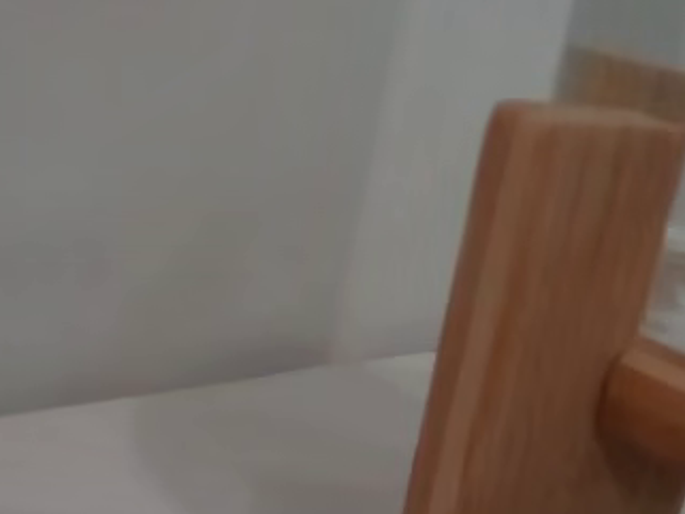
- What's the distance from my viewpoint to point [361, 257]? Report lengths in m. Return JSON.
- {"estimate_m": 0.494}
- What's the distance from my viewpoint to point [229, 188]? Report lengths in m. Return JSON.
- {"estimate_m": 0.436}
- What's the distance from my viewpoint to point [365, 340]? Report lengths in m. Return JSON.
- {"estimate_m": 0.514}
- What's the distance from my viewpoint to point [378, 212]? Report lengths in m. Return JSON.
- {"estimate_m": 0.491}
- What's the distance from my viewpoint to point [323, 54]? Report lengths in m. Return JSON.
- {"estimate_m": 0.440}
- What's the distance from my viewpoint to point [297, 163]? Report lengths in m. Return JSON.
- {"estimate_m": 0.453}
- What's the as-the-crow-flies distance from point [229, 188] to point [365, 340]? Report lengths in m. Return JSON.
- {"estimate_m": 0.107}
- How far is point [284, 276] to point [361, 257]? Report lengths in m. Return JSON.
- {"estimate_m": 0.038}
